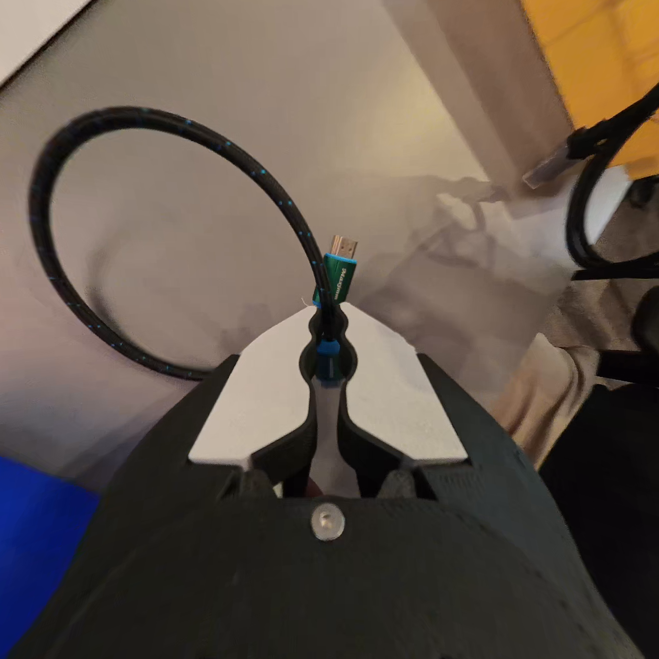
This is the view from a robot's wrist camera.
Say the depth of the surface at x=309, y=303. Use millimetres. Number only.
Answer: 200
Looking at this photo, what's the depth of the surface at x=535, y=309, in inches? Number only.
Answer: 11.6
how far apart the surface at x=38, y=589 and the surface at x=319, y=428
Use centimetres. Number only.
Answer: 15.2
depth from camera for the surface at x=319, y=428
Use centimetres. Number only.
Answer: 21.5
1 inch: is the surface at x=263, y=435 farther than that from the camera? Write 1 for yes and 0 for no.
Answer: 1
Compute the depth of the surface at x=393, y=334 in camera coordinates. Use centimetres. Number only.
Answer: 10.4
